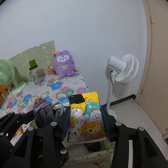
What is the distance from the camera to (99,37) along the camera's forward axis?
0.62 metres

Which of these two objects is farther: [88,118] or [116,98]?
[116,98]

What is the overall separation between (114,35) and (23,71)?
929 millimetres

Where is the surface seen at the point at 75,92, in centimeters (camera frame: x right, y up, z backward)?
(-4.5, -4.2, -41.7)

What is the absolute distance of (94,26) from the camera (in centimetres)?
55.3

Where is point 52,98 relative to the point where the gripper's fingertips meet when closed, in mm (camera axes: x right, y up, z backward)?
(-170, -30, -264)

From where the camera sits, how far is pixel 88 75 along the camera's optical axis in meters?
0.79

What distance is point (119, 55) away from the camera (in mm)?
752

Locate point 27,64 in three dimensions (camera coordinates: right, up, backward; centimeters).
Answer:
(-51.1, 18.3, -57.8)

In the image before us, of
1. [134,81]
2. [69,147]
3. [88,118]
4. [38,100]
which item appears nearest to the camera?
[88,118]

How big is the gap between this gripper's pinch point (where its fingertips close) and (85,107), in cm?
2.4

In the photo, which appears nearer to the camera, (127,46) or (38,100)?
(38,100)

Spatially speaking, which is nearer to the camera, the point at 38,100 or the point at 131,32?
the point at 38,100

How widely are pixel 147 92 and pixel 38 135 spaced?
1.26 metres

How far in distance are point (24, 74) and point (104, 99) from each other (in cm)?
98.0

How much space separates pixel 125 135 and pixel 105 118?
0.113ft

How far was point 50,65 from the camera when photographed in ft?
2.12

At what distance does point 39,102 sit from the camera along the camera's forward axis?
0.400 ft

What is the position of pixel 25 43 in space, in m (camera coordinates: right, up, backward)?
(-0.497, 0.359, -0.477)

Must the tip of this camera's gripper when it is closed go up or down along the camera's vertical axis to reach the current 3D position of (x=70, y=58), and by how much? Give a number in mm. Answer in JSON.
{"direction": "up", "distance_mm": 244}

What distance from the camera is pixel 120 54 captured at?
0.74 meters

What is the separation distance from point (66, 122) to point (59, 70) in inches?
20.23

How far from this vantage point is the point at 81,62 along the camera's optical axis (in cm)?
70.7

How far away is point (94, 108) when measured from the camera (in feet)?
0.33

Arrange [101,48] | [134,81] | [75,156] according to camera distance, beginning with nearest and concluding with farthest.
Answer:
[75,156], [101,48], [134,81]

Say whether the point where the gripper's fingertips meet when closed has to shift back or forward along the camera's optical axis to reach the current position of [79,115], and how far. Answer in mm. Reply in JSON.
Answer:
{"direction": "back", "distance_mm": 26}

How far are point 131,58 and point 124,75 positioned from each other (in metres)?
0.15
